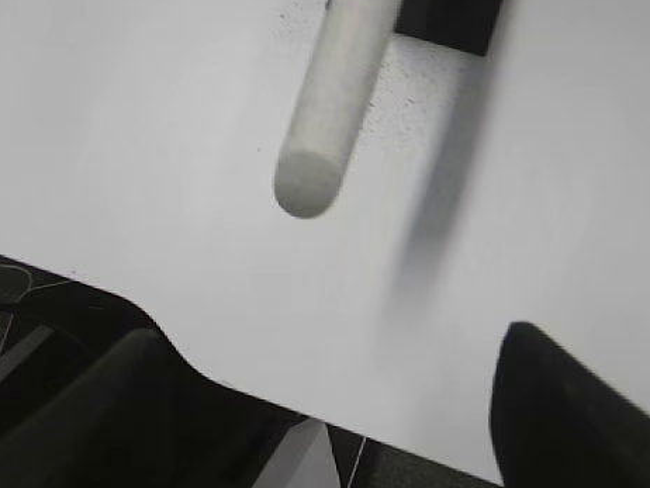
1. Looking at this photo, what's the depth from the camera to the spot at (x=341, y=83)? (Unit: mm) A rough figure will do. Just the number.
180
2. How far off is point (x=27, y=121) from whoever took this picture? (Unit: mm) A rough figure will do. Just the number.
347
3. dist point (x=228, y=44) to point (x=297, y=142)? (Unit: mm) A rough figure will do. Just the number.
175
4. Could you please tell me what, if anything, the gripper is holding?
The gripper doesn't appear to be holding anything.
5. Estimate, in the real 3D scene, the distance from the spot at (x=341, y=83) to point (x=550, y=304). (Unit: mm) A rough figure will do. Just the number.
182
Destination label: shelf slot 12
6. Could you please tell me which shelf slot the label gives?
Slot 12
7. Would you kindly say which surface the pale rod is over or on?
The pale rod with a rounded end is over or on a white surface.
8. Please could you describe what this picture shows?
A wrist or gripper camera looks down at a white surface with a pale rod, a black object at the top edge, scattered dark specks, and dark gripper fingers in the lower corners.
